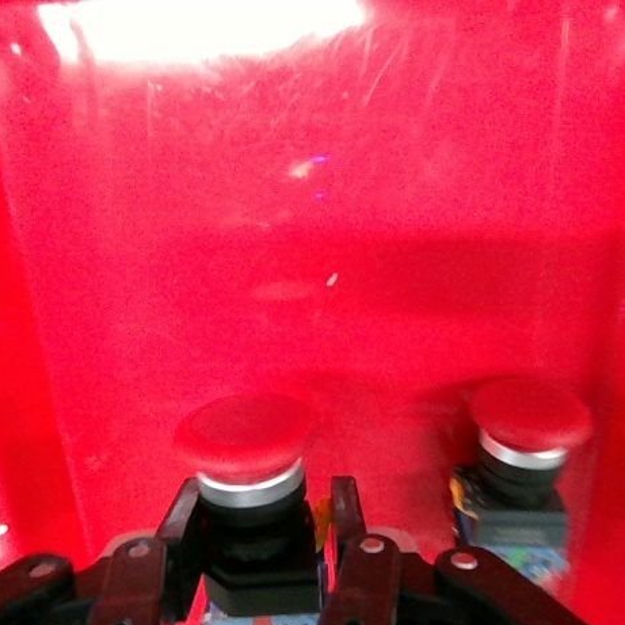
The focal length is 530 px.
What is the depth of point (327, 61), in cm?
16.5
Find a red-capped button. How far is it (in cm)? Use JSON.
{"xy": [530, 414], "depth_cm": 17.9}
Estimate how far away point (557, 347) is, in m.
0.19
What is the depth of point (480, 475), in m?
0.19
